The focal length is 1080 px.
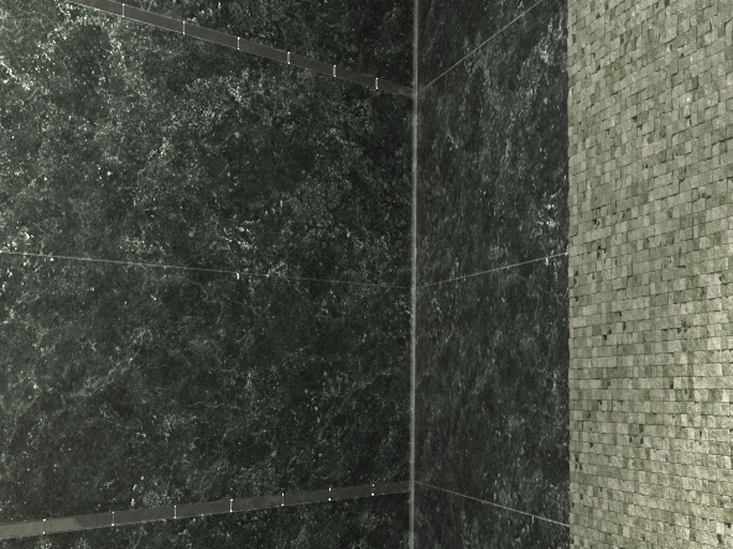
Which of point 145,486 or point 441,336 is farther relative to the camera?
point 441,336

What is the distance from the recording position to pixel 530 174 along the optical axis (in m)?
2.36

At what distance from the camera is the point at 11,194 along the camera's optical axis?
242 centimetres

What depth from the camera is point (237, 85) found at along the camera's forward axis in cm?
280

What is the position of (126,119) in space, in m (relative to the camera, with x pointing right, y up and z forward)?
(-0.51, 0.34, 2.60)

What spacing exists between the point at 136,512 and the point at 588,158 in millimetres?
1285

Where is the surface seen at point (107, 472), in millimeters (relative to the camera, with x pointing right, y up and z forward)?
(-548, -434, 2511)

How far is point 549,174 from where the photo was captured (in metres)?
2.27

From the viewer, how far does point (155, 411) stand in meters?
2.60

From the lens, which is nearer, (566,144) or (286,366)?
(566,144)

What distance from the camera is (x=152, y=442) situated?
8.49 feet

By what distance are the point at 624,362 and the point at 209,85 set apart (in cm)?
132

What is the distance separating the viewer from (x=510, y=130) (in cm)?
248

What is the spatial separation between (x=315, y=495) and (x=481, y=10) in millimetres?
1303

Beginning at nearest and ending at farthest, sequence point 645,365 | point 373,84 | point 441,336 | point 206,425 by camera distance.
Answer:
point 645,365 < point 206,425 < point 441,336 < point 373,84

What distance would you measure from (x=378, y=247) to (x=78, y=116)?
87 cm

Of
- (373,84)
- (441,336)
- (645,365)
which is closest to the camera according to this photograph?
(645,365)

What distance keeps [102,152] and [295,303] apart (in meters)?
0.60

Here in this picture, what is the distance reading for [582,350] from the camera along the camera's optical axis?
2069mm

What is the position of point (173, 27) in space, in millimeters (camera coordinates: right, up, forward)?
(-428, 569, 2695)

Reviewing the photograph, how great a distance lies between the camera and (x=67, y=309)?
248 centimetres

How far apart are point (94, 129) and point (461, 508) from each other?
122 centimetres

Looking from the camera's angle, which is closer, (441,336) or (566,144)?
(566,144)
